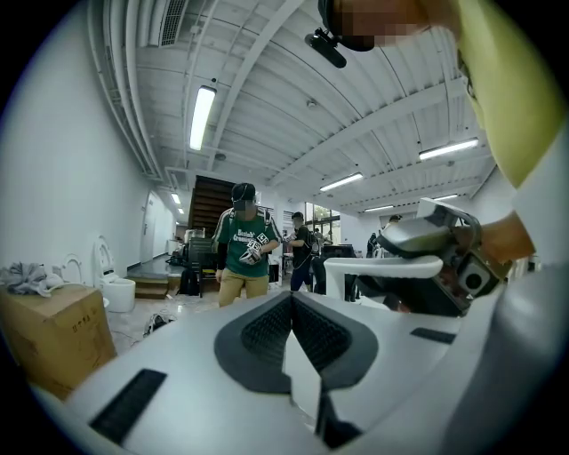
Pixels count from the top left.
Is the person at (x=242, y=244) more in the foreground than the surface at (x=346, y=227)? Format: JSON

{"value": true}

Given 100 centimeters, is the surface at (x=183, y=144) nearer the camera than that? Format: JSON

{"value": false}

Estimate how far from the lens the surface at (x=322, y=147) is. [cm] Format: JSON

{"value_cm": 218.1}

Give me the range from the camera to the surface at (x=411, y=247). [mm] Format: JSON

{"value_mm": 79}

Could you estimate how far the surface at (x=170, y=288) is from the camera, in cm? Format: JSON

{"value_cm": 198.8}

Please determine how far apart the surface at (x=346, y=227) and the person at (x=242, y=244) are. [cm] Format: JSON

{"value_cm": 457.4}

